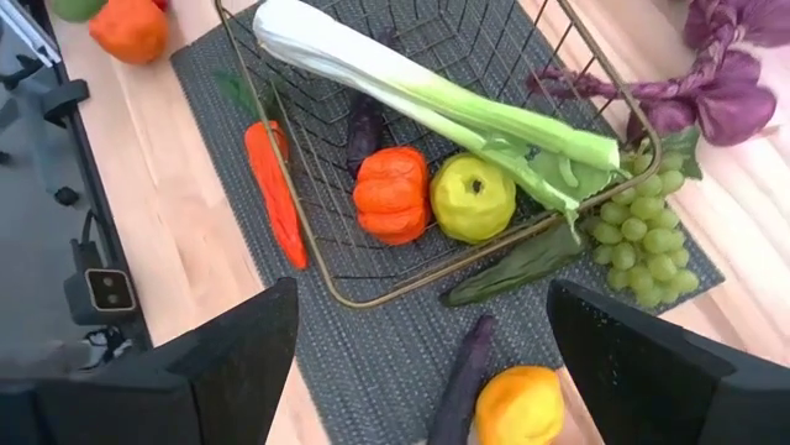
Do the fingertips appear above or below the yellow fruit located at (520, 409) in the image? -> above
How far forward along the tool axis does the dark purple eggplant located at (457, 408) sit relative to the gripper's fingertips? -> about 6 inches
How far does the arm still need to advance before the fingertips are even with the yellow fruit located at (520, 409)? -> about 5 inches
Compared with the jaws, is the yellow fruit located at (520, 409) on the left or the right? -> right
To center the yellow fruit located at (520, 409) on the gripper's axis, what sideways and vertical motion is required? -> right: 3 inches, then down: 7 inches
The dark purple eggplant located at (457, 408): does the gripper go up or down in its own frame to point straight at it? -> down
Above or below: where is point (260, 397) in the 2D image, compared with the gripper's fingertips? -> below
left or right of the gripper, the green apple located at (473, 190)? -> right
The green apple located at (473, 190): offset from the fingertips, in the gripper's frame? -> right: 2 inches, then down: 1 inch, then forward: 8 inches
